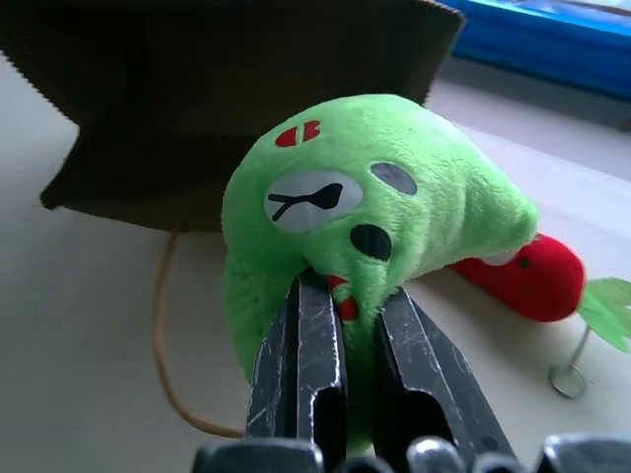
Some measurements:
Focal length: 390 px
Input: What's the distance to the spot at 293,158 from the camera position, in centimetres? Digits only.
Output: 9.9
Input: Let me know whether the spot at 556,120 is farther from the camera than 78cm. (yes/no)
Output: No
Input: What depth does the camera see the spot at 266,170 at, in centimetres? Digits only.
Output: 10.3
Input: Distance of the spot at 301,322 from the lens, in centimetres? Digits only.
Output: 6.8
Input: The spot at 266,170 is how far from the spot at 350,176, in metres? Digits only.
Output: 0.026
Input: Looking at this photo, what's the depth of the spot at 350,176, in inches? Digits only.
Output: 3.5
